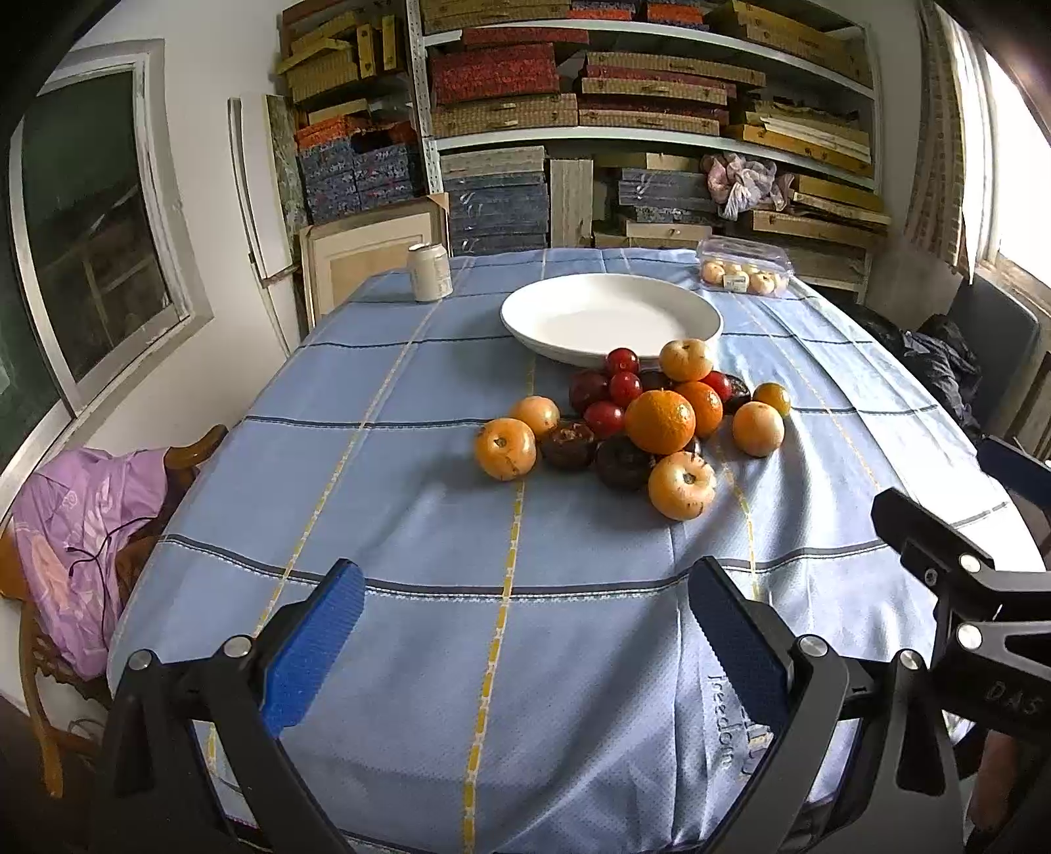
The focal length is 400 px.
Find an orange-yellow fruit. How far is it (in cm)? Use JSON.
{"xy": [658, 419], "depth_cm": 24.8}
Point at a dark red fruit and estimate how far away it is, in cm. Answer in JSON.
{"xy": [603, 416], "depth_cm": 30.3}
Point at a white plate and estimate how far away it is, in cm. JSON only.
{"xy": [571, 318], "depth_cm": 48.4}
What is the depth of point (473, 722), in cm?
16.4
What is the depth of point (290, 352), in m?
1.476
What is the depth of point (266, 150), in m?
1.014
